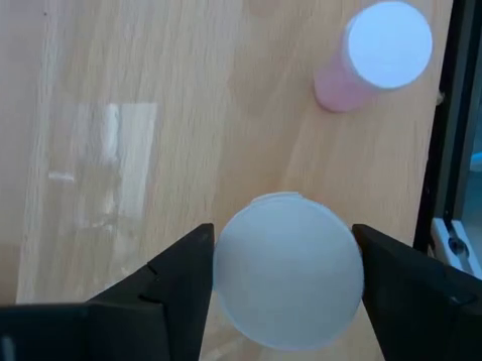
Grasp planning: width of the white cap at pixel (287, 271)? about 4.4 centimetres
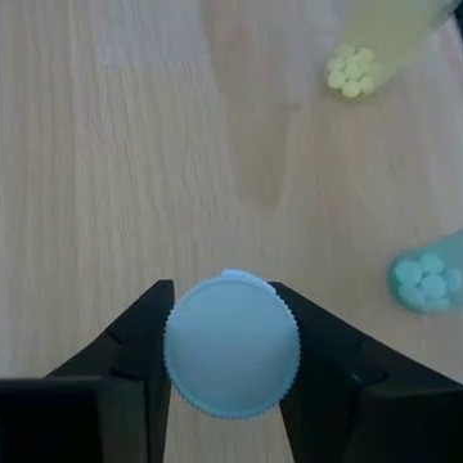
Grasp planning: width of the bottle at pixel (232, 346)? about 2.6 centimetres
